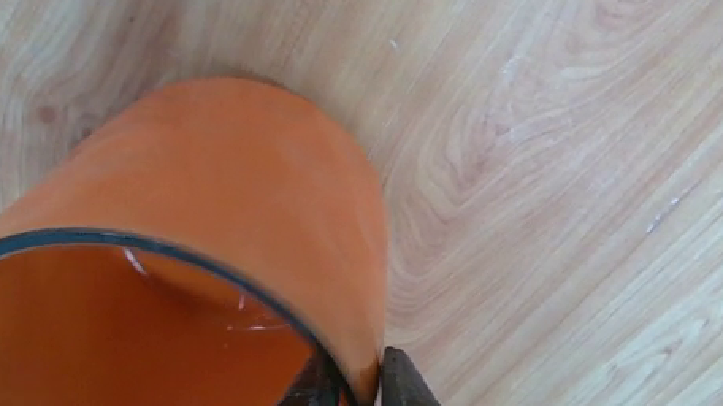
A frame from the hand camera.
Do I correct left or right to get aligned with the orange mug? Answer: left
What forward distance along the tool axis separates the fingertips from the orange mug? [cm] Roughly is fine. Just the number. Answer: 2
